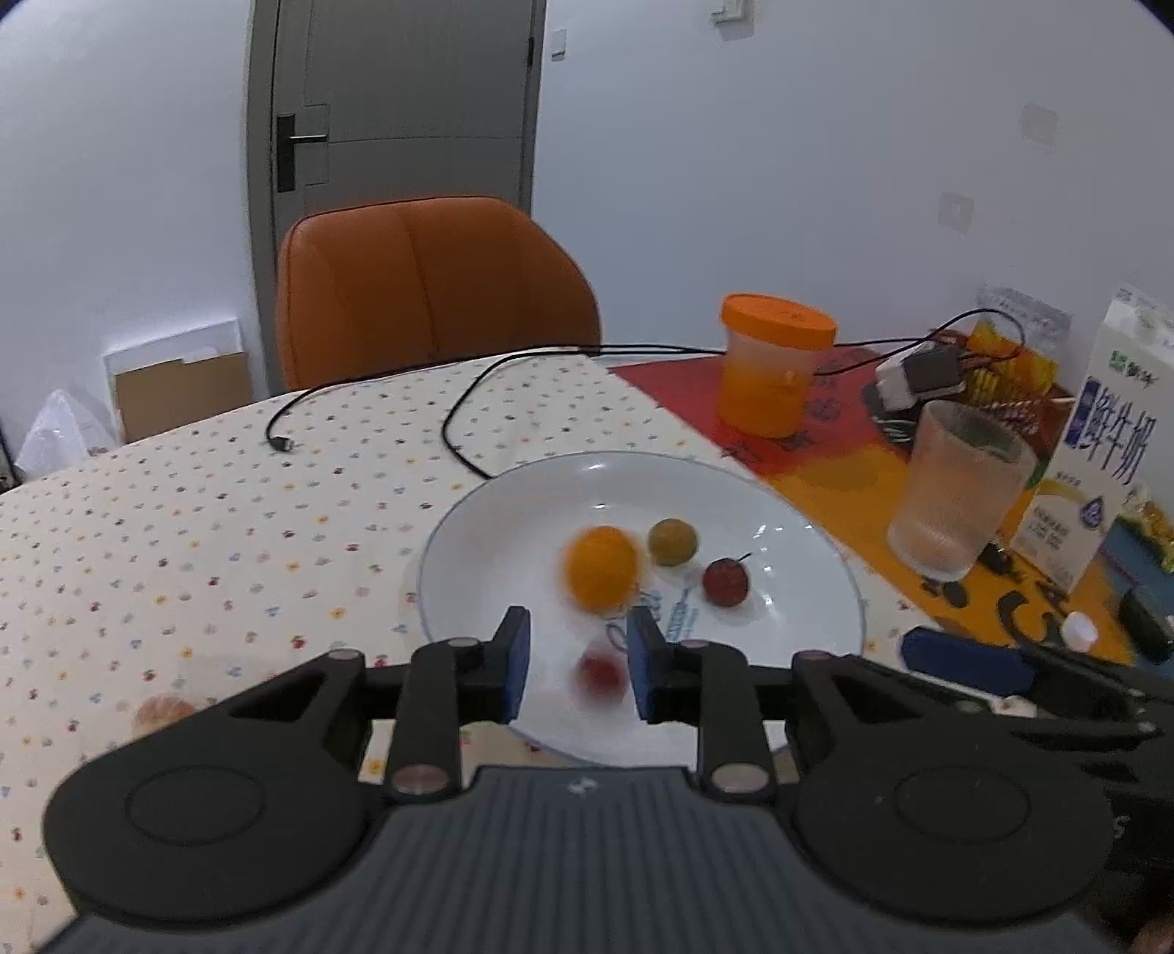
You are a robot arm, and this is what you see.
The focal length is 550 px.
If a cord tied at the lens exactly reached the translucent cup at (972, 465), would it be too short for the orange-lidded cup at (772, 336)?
yes
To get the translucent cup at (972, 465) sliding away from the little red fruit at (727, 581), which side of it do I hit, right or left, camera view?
left
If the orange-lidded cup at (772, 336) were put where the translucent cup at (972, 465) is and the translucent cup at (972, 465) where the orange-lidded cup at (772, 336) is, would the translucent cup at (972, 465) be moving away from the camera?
yes
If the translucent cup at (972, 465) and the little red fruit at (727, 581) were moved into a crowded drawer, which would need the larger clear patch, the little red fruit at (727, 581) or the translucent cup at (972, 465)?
the translucent cup
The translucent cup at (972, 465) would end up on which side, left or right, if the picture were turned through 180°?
left
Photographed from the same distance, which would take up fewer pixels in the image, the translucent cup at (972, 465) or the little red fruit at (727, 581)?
the little red fruit
